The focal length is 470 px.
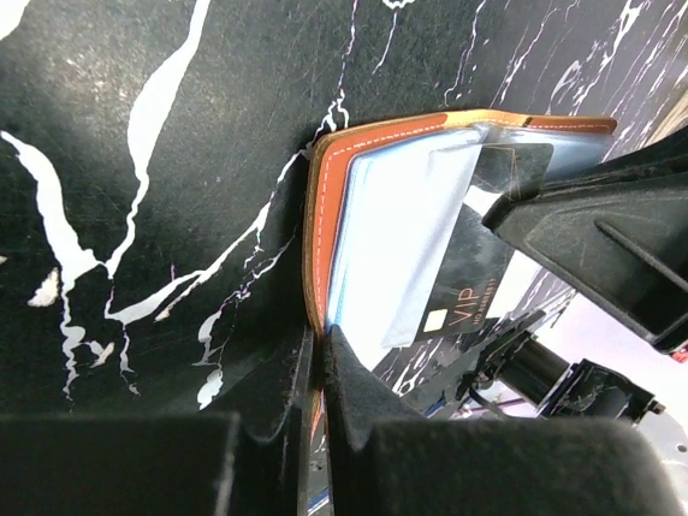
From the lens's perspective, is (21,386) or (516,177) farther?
(516,177)

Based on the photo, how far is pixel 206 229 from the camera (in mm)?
100

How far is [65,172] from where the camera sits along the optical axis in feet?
0.233

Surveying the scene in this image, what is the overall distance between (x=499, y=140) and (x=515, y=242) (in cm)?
3.7

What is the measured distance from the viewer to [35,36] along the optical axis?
0.194 ft

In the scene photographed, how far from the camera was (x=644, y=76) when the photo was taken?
0.314m

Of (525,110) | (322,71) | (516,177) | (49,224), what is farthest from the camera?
(525,110)

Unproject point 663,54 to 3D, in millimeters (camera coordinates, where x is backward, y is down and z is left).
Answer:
(-318, -133, -209)

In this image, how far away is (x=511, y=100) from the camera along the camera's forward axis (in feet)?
0.591

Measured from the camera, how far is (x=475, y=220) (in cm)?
17.6

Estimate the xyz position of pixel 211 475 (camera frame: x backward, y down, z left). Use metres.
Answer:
(-0.033, 0.016, 0.010)

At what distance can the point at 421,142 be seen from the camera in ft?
0.455

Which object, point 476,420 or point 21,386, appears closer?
point 476,420

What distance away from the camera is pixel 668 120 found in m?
0.471

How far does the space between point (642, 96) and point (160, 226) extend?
1.226ft

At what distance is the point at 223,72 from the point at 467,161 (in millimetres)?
96

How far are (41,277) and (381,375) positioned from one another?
0.658 ft

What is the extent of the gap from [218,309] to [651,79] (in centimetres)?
35.5

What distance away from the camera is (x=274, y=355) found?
0.108 m

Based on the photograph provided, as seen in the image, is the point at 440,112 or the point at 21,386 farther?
the point at 440,112

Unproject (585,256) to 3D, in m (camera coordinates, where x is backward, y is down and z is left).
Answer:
(-0.176, 0.000, -0.088)

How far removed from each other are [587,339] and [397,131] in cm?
76.2

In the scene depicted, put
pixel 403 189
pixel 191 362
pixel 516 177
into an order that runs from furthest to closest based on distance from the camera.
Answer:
pixel 516 177
pixel 403 189
pixel 191 362
